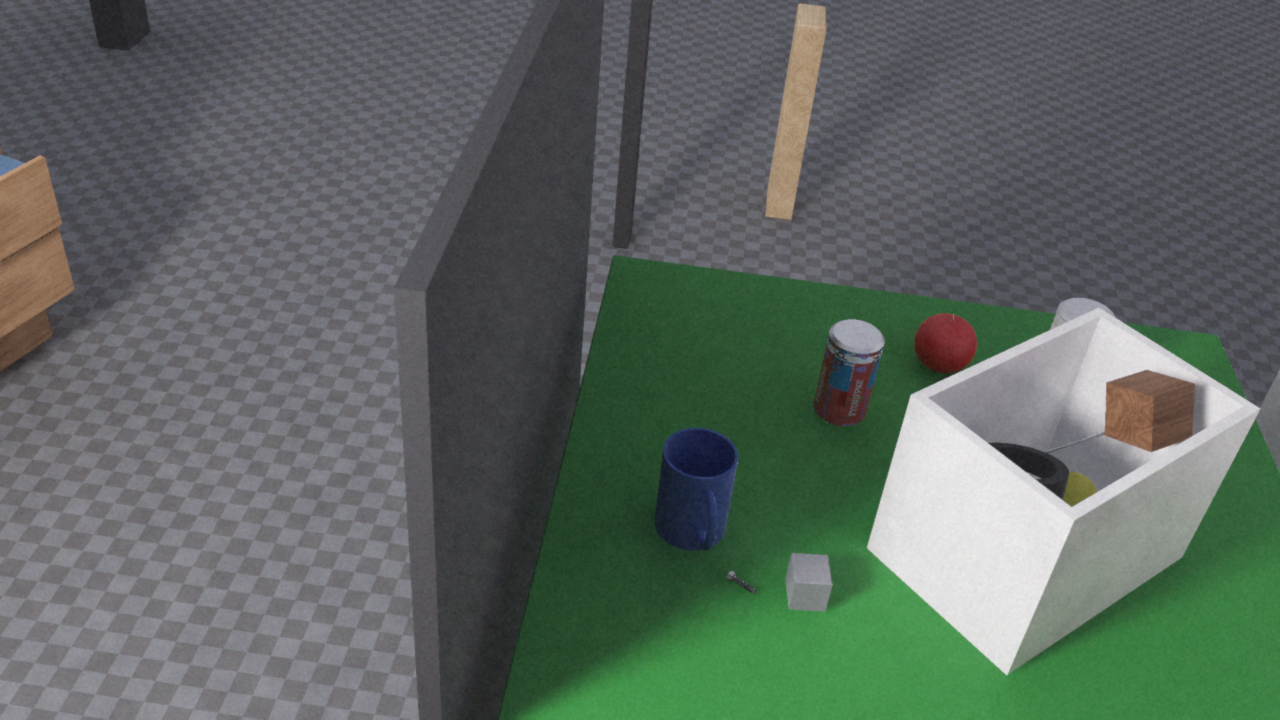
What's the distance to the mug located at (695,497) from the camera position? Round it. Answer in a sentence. I'd estimate 4 ft.
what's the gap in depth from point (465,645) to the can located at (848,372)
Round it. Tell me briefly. Around 1 ft, I think.
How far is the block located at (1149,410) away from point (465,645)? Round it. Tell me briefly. About 2 ft apart.
